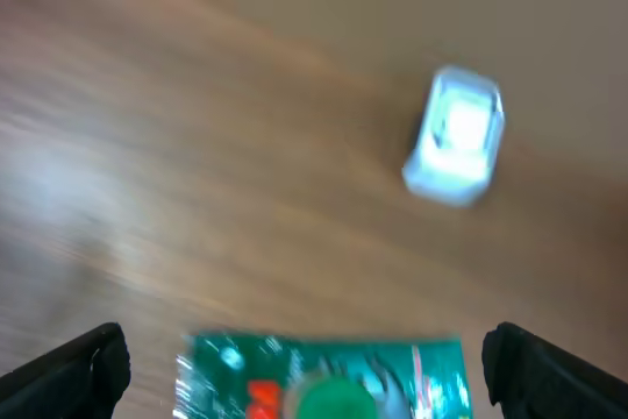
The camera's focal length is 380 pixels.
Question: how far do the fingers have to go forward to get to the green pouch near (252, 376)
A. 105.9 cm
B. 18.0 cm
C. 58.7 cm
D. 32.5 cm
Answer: B

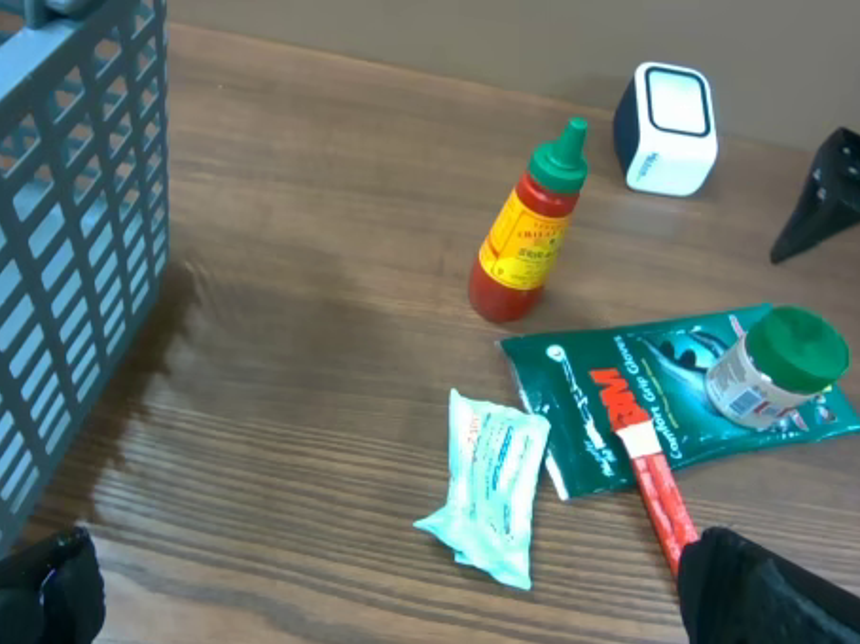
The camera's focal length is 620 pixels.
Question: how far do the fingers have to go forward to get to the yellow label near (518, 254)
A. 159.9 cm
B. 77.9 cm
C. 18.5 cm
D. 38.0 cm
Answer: D

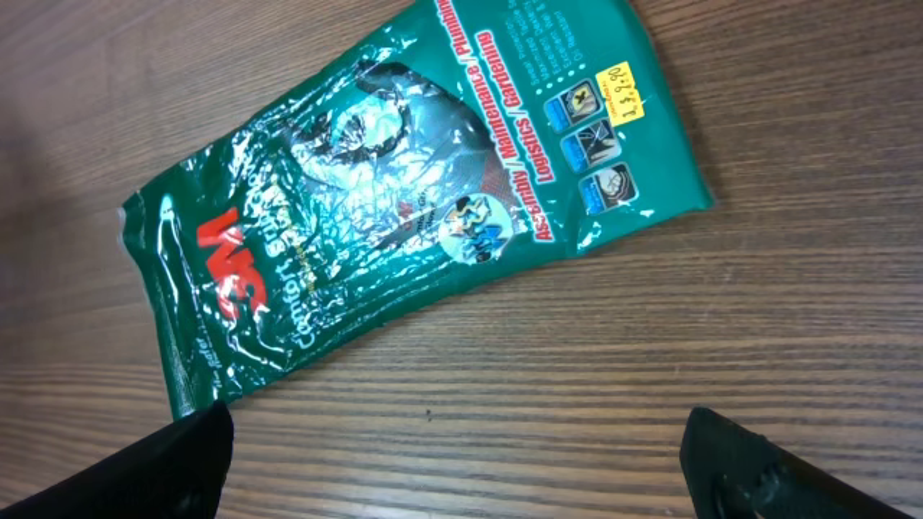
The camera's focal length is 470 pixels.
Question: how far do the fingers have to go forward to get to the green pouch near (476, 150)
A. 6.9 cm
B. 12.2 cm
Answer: B

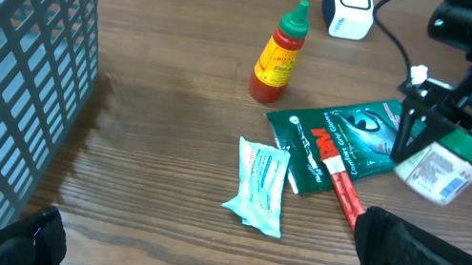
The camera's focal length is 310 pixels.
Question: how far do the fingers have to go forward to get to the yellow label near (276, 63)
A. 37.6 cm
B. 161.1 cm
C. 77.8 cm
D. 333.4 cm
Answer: A

